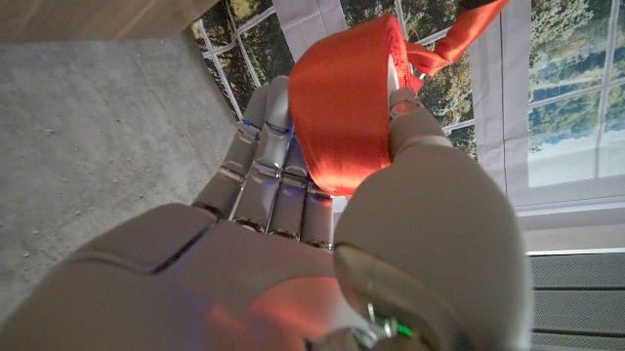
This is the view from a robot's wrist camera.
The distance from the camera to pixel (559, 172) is 20.6 in.
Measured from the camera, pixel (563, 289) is 25.5 in away.
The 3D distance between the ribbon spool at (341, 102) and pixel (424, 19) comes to 20.5 in.
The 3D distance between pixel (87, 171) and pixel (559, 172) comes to 40.9 in.
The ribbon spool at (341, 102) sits 3.6 in from the camera.
